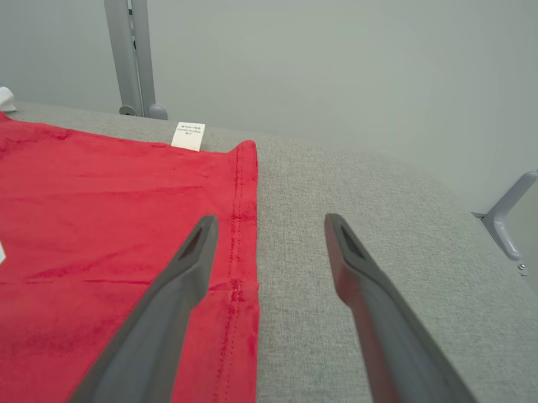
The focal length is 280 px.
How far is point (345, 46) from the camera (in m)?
0.52
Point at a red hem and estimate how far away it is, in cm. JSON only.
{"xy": [243, 223], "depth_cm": 19.7}
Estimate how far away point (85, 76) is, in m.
0.56
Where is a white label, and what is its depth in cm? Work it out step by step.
Position in the image: (188, 136)
Edge pixels: (174, 132), (202, 138)
Apparent size = √((202 − 174)² + (138 − 132)²) = 29 px
True size ≈ 2.7 cm
Depth = focal length × true size / apparent size = 280 × 2.7 / 29 = 26.1 cm
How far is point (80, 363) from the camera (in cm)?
12.2
